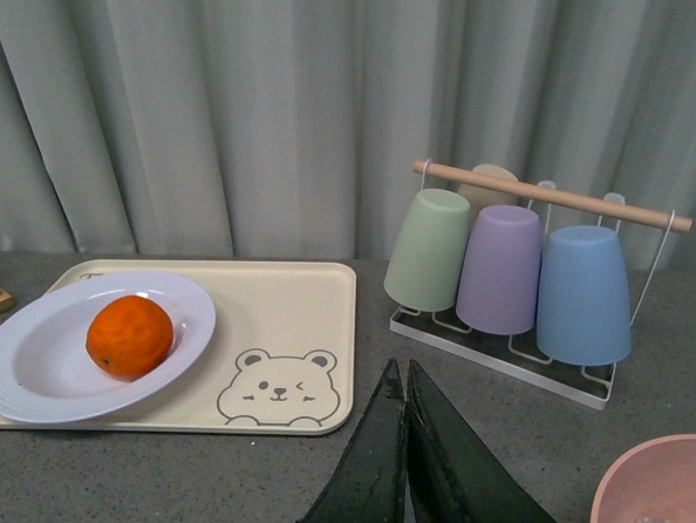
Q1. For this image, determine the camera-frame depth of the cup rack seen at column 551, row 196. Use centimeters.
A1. That's 44.6cm.

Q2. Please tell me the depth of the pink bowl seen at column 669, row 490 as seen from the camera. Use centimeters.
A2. The camera is 31.1cm from the pink bowl seen at column 669, row 490.

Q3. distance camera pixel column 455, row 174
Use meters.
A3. 0.492m from the camera.

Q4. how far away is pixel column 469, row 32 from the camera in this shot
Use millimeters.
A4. It's about 561mm away.

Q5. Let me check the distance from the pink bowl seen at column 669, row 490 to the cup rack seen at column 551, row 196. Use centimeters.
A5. Approximately 25.8cm.

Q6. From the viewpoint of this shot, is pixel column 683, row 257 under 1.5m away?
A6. Yes.

